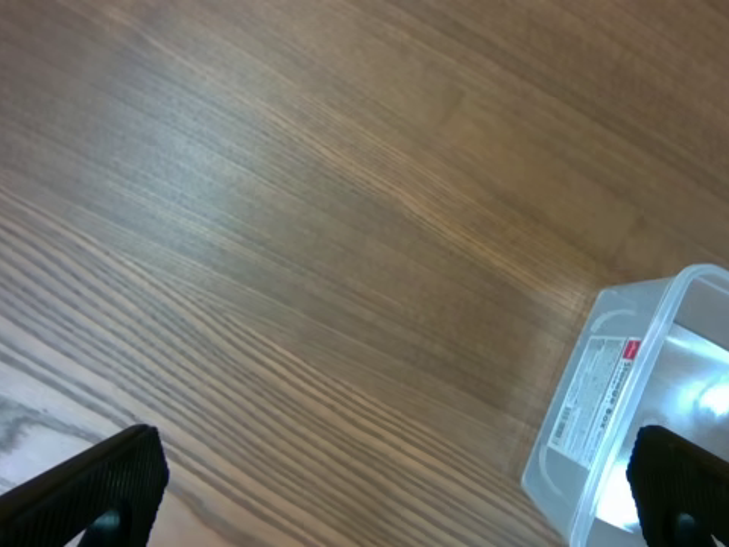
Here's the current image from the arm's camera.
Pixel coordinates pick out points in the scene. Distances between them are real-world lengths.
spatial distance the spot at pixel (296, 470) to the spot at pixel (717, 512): 294 mm.
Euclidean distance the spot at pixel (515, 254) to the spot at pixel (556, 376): 93 mm.
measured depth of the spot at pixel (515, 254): 349 mm.
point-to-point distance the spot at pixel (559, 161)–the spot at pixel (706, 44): 166 mm.
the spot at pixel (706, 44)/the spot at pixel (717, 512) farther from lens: The spot at pixel (706, 44).
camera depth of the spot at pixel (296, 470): 329 mm.
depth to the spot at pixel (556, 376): 347 mm.
